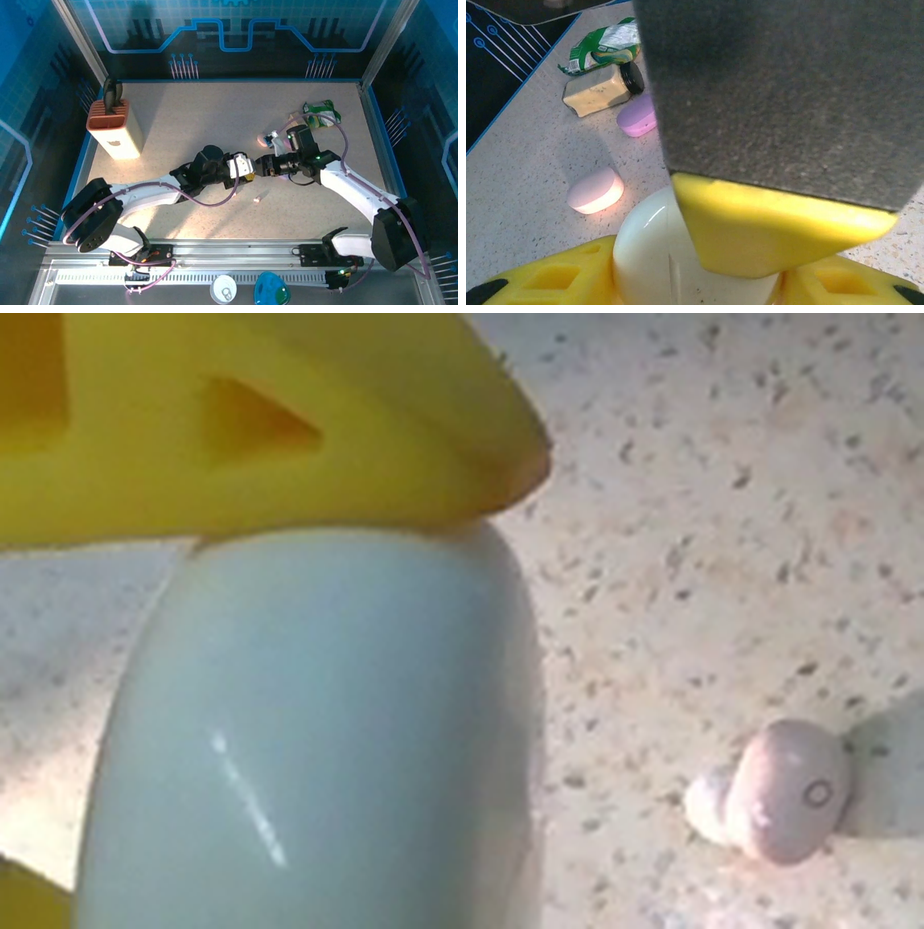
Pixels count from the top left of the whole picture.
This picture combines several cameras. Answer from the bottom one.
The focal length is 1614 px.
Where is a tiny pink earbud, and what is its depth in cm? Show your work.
Location: (786, 787)
Opposite edges: (715, 844), (844, 749)
Size in the image = √((844 - 715)² + (844 - 749)²) = 160 px
Physical size ≈ 2.5 cm
Distance = focal length × physical size / size in the image = 1614 × 2.5 / 160 = 25.2 cm
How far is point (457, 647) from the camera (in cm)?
7.9
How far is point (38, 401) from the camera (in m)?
0.09
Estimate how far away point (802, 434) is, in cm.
25.2
